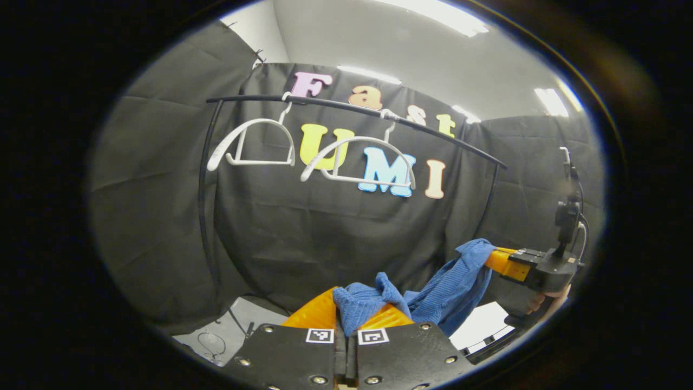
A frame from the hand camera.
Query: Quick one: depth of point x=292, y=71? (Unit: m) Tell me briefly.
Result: Point x=292, y=71 sits 0.898 m from the camera.
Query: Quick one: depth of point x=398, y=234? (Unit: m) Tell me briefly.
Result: Point x=398, y=234 sits 1.065 m from the camera.
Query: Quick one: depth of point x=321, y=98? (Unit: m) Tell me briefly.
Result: Point x=321, y=98 sits 0.989 m from the camera.
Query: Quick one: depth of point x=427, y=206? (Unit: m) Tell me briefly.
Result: Point x=427, y=206 sits 1.119 m from the camera.
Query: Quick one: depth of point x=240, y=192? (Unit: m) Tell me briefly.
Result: Point x=240, y=192 sits 0.870 m from the camera.
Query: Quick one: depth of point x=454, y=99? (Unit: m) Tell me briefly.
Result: Point x=454, y=99 sits 1.019 m from the camera.
